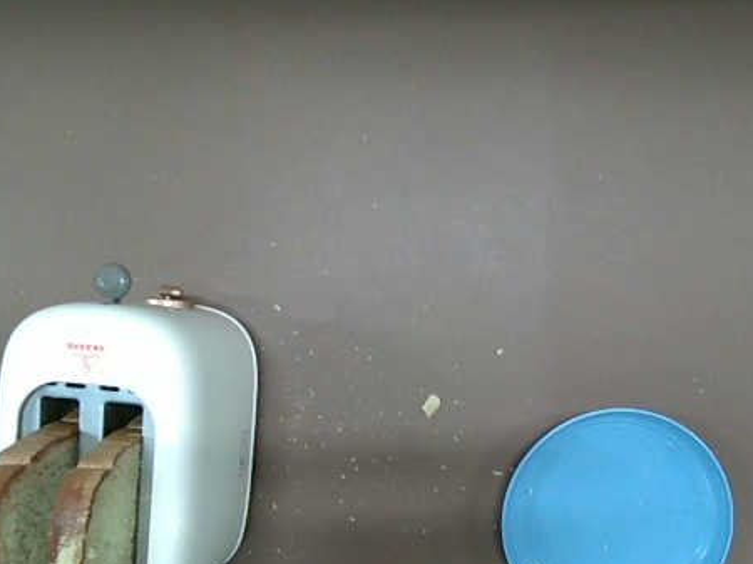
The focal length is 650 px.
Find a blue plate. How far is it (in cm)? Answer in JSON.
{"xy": [618, 521], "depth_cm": 57.0}
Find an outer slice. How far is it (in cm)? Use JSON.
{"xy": [7, 497], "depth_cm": 35.5}
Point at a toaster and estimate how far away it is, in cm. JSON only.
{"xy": [168, 362], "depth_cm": 41.1}
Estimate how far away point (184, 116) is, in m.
0.552
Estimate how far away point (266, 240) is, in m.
0.560
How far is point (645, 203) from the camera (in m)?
0.553
